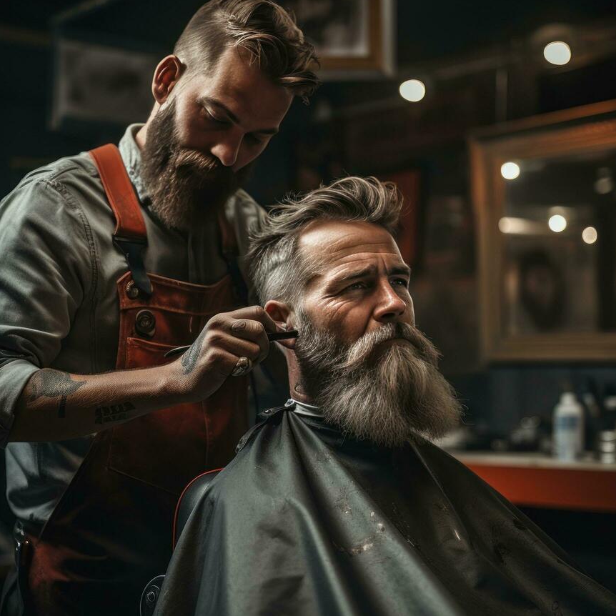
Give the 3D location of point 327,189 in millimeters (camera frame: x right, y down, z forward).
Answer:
(48, -290, 1947)

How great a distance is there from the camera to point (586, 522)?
345 centimetres

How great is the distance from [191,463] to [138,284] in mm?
444

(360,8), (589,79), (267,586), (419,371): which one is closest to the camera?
(267,586)

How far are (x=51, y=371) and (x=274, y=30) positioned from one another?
0.92 m

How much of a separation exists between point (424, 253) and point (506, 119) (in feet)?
2.77

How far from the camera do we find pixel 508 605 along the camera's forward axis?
157 centimetres

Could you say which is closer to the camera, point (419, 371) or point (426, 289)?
point (419, 371)

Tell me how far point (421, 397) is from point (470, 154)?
2886 mm

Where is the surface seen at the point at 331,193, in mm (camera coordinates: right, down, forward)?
(58, -280, 1941)

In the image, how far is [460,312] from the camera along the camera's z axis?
4.40 metres

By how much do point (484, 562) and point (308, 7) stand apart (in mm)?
2187

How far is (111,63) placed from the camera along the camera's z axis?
3594 mm

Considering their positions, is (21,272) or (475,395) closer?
(21,272)

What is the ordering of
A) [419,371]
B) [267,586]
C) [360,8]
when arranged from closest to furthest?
[267,586] < [419,371] < [360,8]

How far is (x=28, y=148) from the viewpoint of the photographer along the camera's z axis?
3.46 meters

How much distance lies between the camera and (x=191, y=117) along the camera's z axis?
1.80m

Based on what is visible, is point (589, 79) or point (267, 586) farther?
point (589, 79)

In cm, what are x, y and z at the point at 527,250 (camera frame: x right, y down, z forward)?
(116, -30, 420)

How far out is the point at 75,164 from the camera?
1.86 metres

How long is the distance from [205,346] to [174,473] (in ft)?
1.47

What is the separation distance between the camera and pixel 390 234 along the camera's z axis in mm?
1967

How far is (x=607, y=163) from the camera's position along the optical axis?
395 cm
